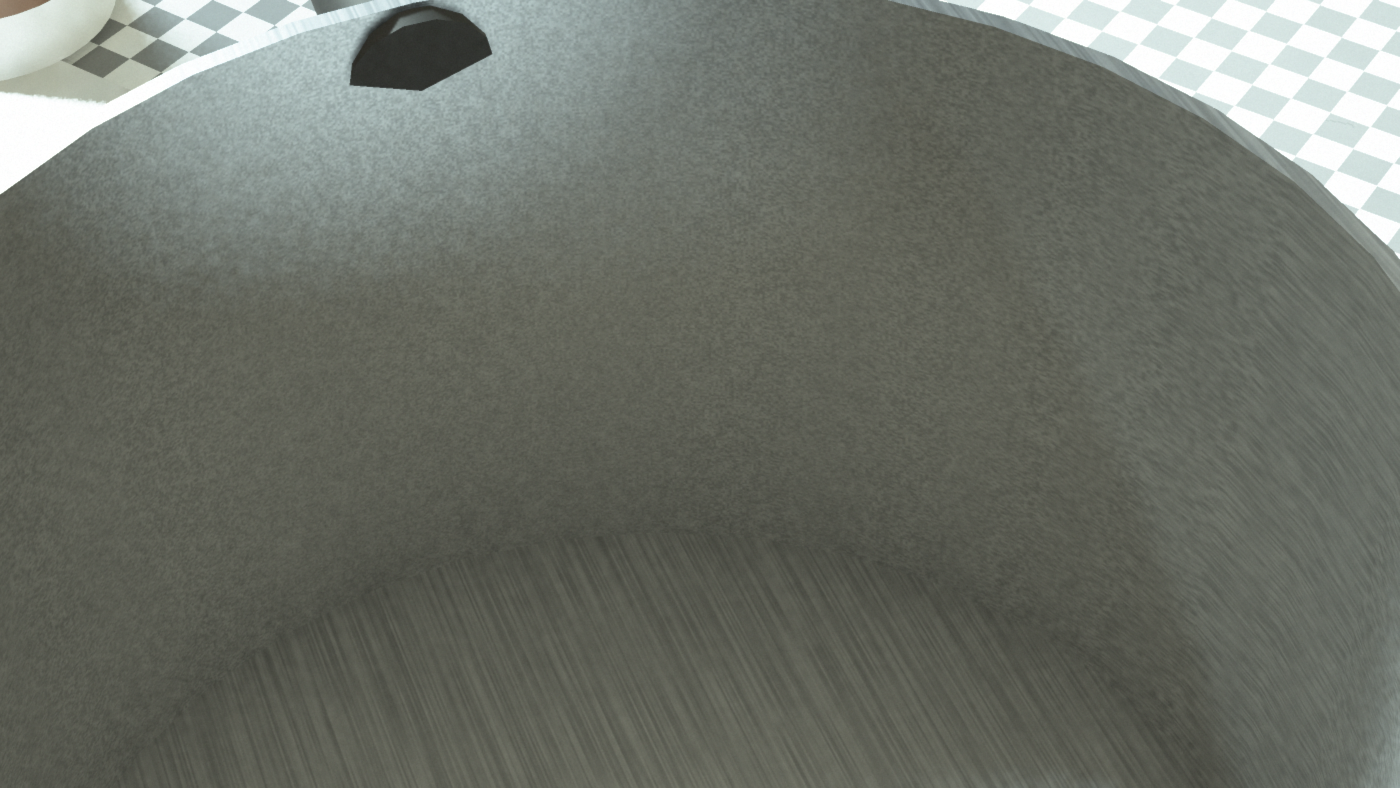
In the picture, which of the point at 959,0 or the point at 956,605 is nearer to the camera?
the point at 956,605

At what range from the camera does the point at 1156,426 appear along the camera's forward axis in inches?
15.26

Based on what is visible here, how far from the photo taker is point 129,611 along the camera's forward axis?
1.305 feet

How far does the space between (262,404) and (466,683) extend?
59 mm

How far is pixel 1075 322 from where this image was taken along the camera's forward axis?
39.0cm

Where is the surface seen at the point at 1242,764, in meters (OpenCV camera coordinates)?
(0.082, 0.056, 0.398)

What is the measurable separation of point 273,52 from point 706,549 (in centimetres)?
12.6

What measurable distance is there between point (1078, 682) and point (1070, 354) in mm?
62

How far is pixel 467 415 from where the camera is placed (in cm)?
42.5

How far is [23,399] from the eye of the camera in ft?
1.172

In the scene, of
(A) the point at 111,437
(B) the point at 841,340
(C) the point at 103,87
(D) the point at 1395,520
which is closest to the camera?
(D) the point at 1395,520

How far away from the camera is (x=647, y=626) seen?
17.09 inches

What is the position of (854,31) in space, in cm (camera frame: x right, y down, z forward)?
(2.2, -5.2, 37.8)

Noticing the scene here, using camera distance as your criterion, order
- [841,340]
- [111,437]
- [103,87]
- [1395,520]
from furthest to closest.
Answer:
[103,87] → [841,340] → [111,437] → [1395,520]

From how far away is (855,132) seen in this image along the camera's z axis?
0.389 meters

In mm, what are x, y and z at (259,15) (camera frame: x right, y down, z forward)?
(-95, -82, 569)

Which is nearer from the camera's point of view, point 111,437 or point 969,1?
point 111,437

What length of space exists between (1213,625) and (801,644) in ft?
0.233

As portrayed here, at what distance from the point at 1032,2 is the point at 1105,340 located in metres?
0.203

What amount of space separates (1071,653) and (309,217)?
0.143m

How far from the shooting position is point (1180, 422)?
383 millimetres

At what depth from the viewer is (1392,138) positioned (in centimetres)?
53.9
